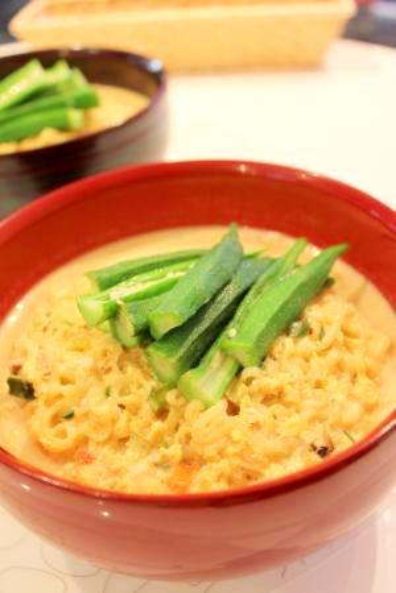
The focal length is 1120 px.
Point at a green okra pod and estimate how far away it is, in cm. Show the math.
Pixel: (198, 285)
Opposite edges: (152, 335), (238, 239)
Span in the image = sqrt((238 - 152)^2 + (335 - 239)^2) = 129 px
True span ≈ 4.3 cm
Depth = focal length * true span / span in the image = 1120 * 4.3 / 129 = 37.3 cm
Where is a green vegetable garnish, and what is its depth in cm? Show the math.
Pixel: (218, 359)
Opposite edges: (194, 398), (298, 239)
Span in the image = sqrt((298 - 194)^2 + (398 - 239)^2) = 190 px
True span ≈ 5.9 cm
Depth = focal length * true span / span in the image = 1120 * 5.9 / 190 = 34.8 cm
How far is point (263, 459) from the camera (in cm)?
32.3
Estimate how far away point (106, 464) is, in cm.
33.4
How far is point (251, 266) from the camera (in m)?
0.389
